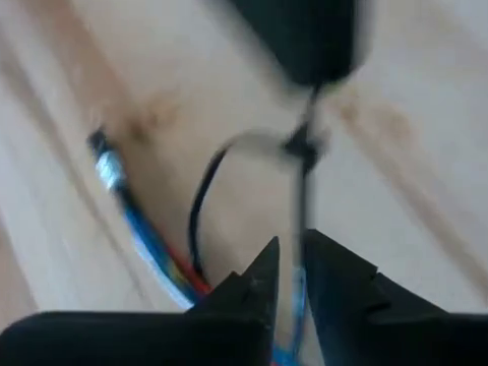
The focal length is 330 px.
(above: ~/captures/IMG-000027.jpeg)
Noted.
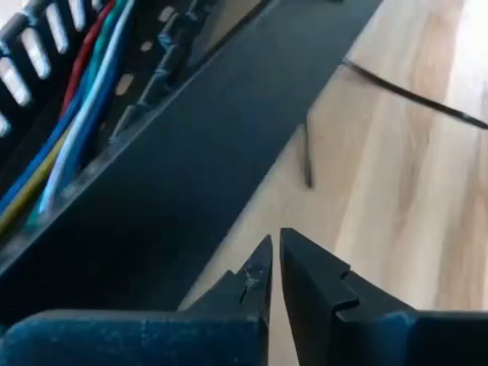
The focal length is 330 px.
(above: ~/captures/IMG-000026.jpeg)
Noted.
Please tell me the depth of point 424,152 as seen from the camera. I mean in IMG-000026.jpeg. Roughly 19.7 cm from the viewpoint.
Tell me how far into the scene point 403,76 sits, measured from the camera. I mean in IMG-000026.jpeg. Roughly 21.2 cm from the viewpoint.
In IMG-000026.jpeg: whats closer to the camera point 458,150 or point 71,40 Point 71,40, it seems.
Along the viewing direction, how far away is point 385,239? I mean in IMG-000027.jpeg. It's about 14.9 cm away.
